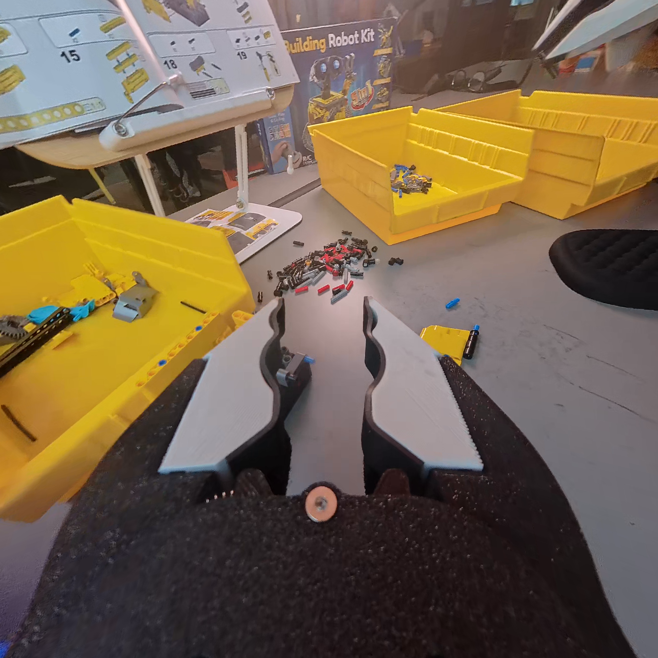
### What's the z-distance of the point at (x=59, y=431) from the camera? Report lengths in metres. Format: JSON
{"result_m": 0.226}

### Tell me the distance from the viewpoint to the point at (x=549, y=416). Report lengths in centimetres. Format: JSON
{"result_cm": 20.2}

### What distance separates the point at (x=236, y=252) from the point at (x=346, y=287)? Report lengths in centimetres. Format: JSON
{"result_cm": 18.1}

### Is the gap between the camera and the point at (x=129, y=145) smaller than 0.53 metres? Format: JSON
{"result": true}

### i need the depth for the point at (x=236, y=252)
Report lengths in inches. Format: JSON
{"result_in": 15.7}

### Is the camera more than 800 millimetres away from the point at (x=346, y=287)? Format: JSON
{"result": false}

